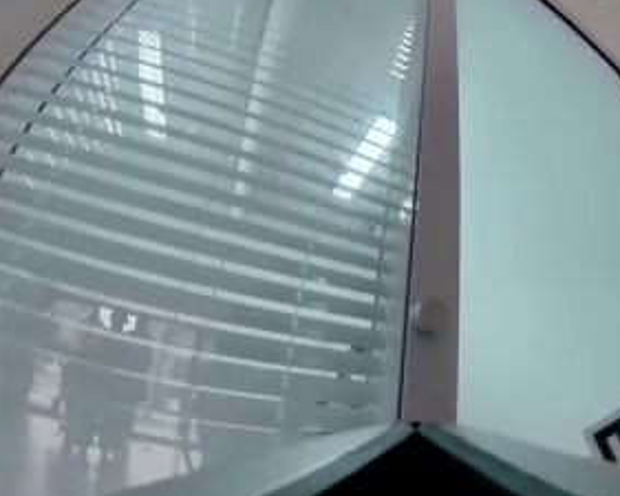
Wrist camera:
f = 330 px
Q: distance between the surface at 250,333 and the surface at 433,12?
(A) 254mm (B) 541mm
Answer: (B) 541mm
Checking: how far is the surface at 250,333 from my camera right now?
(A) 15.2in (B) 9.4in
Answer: (B) 9.4in
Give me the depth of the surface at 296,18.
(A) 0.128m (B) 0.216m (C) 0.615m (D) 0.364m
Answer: (D) 0.364m
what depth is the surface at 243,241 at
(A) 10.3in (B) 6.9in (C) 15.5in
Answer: (A) 10.3in
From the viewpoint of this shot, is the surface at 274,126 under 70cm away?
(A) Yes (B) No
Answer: (A) Yes
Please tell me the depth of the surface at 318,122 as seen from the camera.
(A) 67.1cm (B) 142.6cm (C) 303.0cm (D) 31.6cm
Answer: (D) 31.6cm
